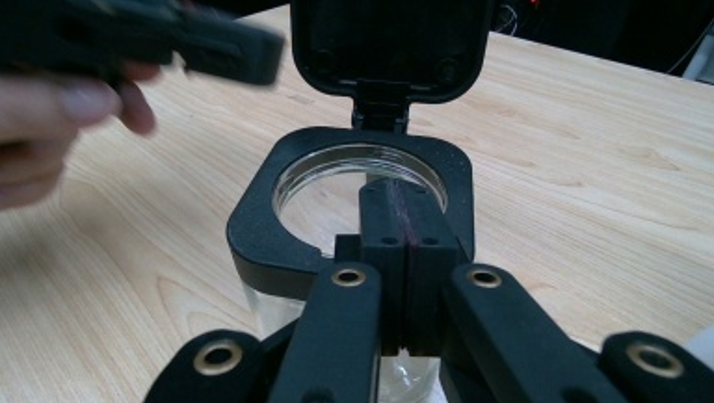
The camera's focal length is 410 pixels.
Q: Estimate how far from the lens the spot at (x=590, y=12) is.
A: 138.8cm
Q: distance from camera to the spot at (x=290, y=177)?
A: 13.5cm
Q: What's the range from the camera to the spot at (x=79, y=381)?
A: 16.8cm
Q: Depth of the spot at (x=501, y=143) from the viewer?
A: 30.3cm
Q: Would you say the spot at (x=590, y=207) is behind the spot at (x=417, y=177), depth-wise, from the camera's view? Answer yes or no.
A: yes
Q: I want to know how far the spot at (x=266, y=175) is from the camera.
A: 12.6cm
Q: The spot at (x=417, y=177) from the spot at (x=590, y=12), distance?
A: 161.1cm
